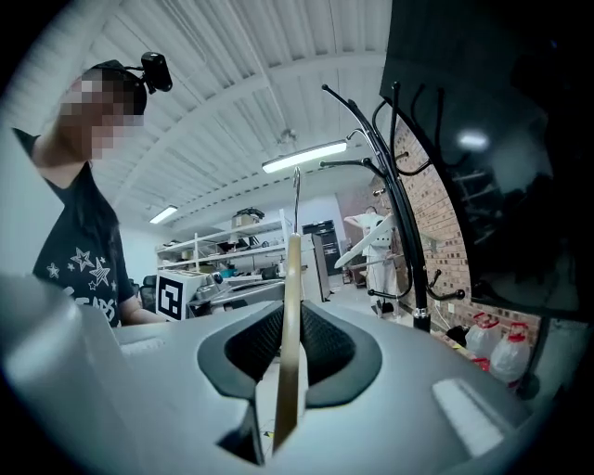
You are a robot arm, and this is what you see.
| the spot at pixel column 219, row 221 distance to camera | 3.0m |
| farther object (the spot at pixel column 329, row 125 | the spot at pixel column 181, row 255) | The spot at pixel column 181, row 255 |
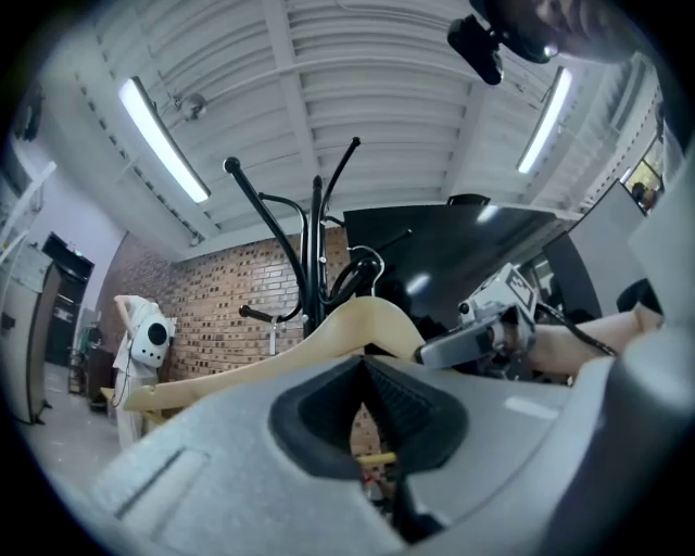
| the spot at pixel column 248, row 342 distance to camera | 1.1m |
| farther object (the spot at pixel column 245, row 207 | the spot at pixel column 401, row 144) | The spot at pixel column 245, row 207 |
